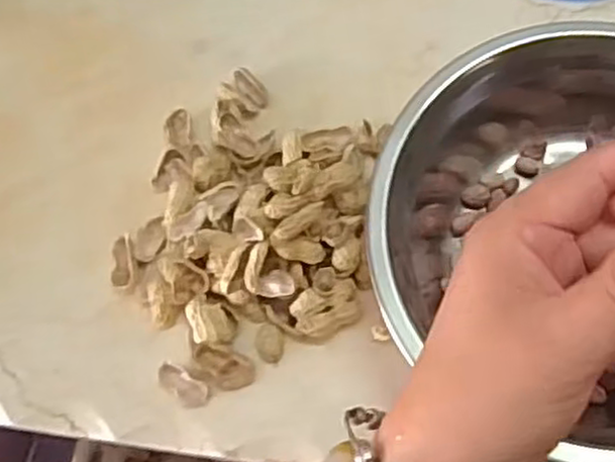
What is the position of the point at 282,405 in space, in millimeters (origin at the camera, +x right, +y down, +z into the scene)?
(-9, 79, 353)

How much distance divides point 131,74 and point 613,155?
30.4cm

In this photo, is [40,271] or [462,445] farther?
[40,271]

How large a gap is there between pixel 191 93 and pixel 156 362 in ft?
0.49

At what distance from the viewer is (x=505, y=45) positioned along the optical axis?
328mm

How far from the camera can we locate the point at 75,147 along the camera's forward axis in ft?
1.39

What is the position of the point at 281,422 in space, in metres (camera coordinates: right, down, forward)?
(-0.009, 0.086, 0.351)

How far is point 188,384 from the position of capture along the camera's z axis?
36.0 centimetres

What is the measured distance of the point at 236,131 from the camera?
1.285ft

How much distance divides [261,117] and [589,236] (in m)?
0.22

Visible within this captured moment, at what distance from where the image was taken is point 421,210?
35.9cm

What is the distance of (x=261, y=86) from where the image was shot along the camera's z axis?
40.9cm

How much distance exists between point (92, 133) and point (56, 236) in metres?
0.06

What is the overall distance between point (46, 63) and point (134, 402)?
0.690 feet

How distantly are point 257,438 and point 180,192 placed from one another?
0.12 meters

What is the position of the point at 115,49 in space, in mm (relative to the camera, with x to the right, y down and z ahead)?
(-111, -109, 445)

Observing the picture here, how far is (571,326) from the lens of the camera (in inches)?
7.70

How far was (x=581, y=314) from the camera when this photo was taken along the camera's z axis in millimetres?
195

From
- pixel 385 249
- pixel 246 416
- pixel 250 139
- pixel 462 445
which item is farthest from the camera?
pixel 250 139

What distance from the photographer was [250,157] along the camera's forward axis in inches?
15.47

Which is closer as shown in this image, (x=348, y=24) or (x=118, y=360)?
(x=118, y=360)

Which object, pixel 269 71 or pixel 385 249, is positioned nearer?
pixel 385 249

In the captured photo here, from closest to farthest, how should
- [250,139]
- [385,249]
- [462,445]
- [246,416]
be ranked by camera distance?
[462,445] → [385,249] → [246,416] → [250,139]
